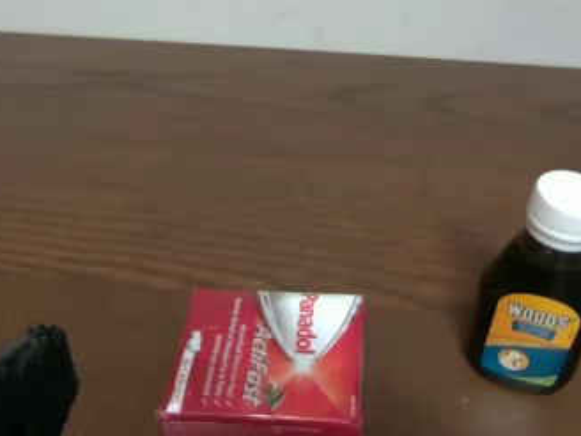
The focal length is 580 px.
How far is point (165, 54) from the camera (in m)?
0.61
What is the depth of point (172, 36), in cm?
63.2
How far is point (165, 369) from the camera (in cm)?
28.6
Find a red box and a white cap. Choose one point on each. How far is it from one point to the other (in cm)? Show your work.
Red box: at (263, 403), depth ≈ 23.8 cm
White cap: at (569, 202), depth ≈ 22.9 cm
Difference across the image ≈ 14.9 cm
Depth difference = 23.8 - 22.9 = 0.9 cm
Straight-line distance = √(difference across the image² + depth difference²) = √(14.9² + 0.9²) = 14.9 cm
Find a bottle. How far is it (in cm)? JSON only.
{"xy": [537, 291], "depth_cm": 24.5}
